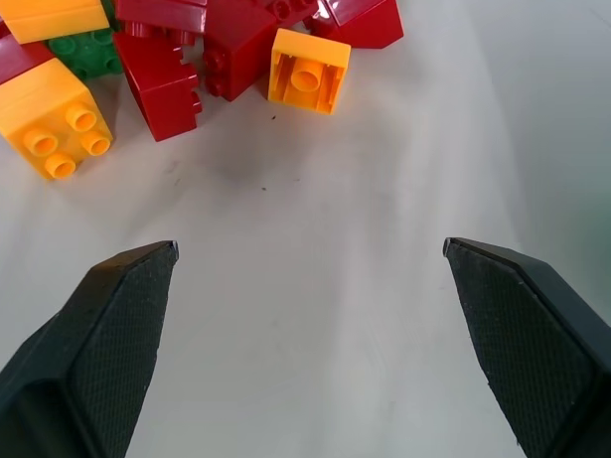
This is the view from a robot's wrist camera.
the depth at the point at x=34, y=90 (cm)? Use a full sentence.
In this image, the depth of the point at x=34, y=90 is roughly 13.7 centimeters.
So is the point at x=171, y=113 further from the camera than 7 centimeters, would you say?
Yep
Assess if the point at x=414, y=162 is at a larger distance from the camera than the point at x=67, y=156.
Yep
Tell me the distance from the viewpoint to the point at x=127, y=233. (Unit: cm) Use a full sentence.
The camera is separated from the point at x=127, y=233 by 15.4 centimeters.
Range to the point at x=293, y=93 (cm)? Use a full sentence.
Looking through the camera, the point at x=293, y=93 is about 18.1 centimeters away.
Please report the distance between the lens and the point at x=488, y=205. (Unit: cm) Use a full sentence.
From where the picture was taken, the point at x=488, y=205 is about 17.6 centimeters away.
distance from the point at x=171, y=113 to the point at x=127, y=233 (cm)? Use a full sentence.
In the real scene, the point at x=171, y=113 and the point at x=127, y=233 are separated by 5.2 centimeters, point to point.
